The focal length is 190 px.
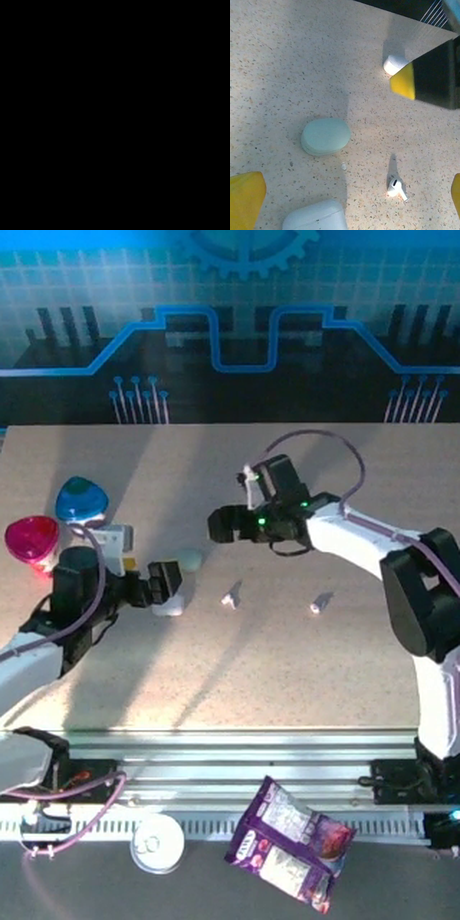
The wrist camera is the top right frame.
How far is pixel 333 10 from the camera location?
42.1cm

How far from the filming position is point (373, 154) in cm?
26.2

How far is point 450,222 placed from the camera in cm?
25.2

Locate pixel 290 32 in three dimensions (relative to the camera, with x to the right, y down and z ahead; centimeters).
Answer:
(-9.4, -14.2, 32.6)

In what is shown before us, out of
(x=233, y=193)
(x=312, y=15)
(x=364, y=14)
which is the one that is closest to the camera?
(x=233, y=193)

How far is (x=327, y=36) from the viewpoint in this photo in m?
0.362

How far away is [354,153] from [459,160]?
8.32 inches

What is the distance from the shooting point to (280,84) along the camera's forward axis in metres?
0.263

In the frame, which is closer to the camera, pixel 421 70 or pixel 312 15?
pixel 421 70

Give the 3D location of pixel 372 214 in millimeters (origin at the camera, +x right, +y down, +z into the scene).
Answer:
(32, 117, 218)

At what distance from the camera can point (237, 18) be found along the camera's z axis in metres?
0.295

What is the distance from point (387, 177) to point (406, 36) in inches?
16.08

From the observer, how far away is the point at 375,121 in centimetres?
29.6

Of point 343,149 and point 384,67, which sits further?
point 384,67

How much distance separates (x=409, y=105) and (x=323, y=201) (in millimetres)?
243

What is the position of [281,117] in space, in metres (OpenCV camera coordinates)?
(-0.079, 0.003, 0.238)

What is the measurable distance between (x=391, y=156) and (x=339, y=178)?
9.0 centimetres

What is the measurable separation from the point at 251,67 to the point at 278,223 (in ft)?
0.646

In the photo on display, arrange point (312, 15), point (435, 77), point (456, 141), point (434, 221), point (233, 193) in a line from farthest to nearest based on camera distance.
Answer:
point (312, 15), point (456, 141), point (434, 221), point (435, 77), point (233, 193)

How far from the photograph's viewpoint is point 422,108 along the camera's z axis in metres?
0.365

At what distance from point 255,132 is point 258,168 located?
1.64 inches

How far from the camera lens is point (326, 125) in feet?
0.742
